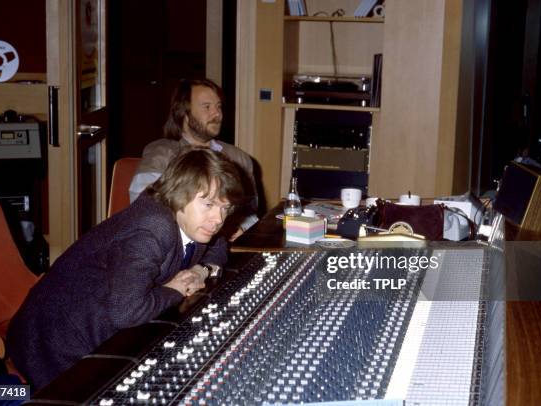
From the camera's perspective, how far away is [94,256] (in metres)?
2.07

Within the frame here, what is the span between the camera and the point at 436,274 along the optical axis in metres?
2.08

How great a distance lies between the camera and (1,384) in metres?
1.78

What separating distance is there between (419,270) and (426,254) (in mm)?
184

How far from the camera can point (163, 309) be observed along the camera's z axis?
1.80 metres

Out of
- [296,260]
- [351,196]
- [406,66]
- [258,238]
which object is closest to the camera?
[296,260]

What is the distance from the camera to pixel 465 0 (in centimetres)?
509

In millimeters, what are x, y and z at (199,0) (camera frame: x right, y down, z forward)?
(-755, -2152, 8671)

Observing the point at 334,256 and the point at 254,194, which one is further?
the point at 254,194

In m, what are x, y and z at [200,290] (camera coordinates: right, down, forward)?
(-0.17, 0.21, 1.94)

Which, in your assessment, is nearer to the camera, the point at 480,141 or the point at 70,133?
the point at 70,133

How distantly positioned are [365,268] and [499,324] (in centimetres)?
65

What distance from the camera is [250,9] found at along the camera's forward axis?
4.96 metres

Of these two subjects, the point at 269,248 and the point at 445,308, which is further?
the point at 269,248

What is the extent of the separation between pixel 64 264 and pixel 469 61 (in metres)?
4.00

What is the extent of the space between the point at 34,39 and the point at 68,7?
1.38 m

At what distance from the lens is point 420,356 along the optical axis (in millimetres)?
1447

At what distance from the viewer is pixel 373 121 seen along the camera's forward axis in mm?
5040

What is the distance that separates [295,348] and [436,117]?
3.59 metres

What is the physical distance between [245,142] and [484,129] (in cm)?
177

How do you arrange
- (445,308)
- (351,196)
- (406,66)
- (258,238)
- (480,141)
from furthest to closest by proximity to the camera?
(480,141), (406,66), (351,196), (258,238), (445,308)

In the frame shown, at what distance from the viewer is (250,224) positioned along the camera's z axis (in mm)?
3675

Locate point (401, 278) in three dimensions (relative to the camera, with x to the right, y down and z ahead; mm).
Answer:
(319, 184, 1994)
